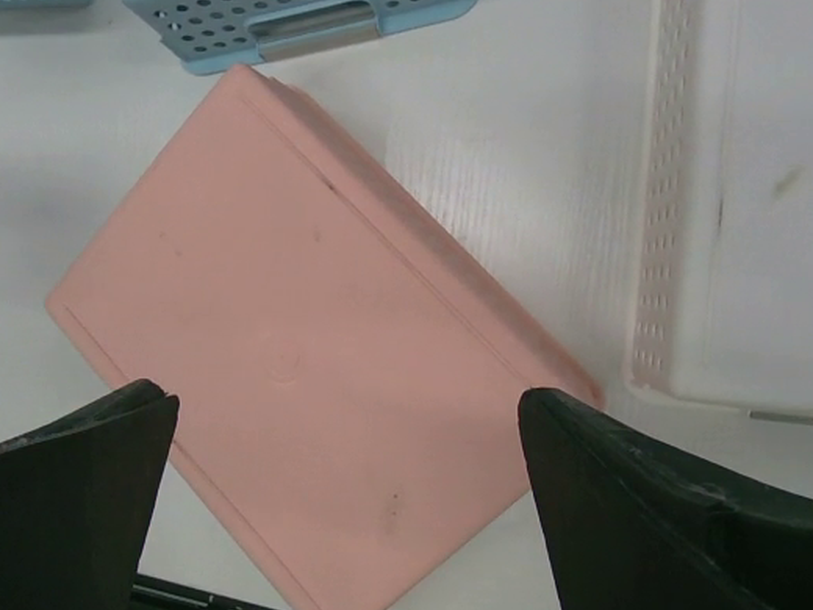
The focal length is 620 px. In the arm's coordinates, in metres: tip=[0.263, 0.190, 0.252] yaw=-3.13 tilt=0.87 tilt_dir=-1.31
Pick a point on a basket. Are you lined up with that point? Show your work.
Basket: at (235, 7)
Where the gripper would land if it went straight down: (439, 349)
Gap right in the picture ≈ -0.126 m
Gap up in the picture ≈ 0.194 m
Picture right, in the arm's axes = (cos(yaw), sin(yaw)) = (cos(-3.13), sin(-3.13)) = (-1.000, -0.012)
Picture up, in the arm's axes = (-sin(yaw), cos(yaw)) = (0.012, -1.000)
Move = gap right * picture right + gap up * picture up = -0.126 * (-1.000, -0.012) + 0.194 * (0.012, -1.000) = (0.128, -0.192) m
Goal = tip + move = (0.263, 0.190) + (0.128, -0.192) = (0.391, -0.002) m
Length of the move = sqrt(0.128^2 + (-0.192)^2) = 0.231 m
Lined up (within 0.02 m)? 0.231 >= 0.02, so no
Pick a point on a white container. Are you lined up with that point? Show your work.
White container: at (749, 265)
Where the gripper would land if it went straight down: (439, 349)
Gap right in the picture ≈ 0.134 m
Gap up in the picture ≈ 0.040 m
Picture right, in the arm's axes = (cos(yaw), sin(yaw)) = (cos(-3.13), sin(-3.13)) = (-1.000, -0.012)
Picture up, in the arm's axes = (-sin(yaw), cos(yaw)) = (0.012, -1.000)
Move = gap right * picture right + gap up * picture up = 0.134 * (-1.000, -0.012) + 0.040 * (0.012, -1.000) = (-0.134, -0.042) m
Goal = tip + move = (0.263, 0.190) + (-0.134, -0.042) = (0.129, 0.148) m
Length of the move = sqrt((-0.134)^2 + (-0.042)^2) = 0.140 m
Lined up (within 0.02 m)? 0.140 >= 0.02, so no
